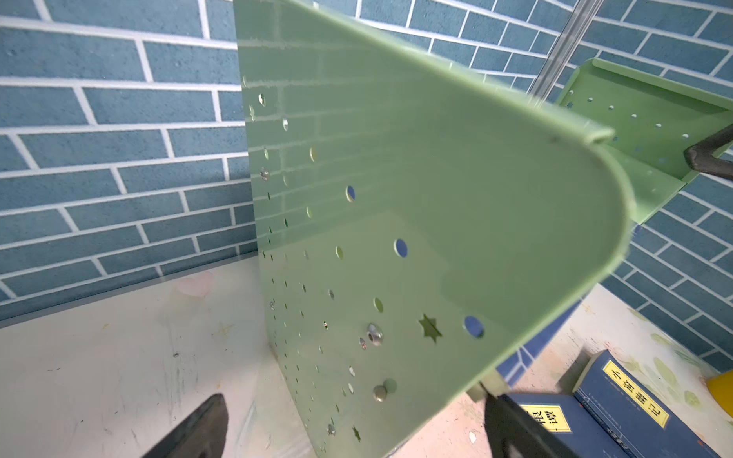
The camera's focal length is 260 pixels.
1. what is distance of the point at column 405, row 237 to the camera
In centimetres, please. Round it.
8 cm
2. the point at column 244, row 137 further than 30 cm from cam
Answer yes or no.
yes
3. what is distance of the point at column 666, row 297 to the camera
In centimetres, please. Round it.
62 cm
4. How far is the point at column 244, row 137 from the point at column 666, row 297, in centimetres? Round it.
92 cm
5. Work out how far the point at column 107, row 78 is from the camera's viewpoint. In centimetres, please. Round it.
27 cm
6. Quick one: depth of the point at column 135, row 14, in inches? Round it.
10 in
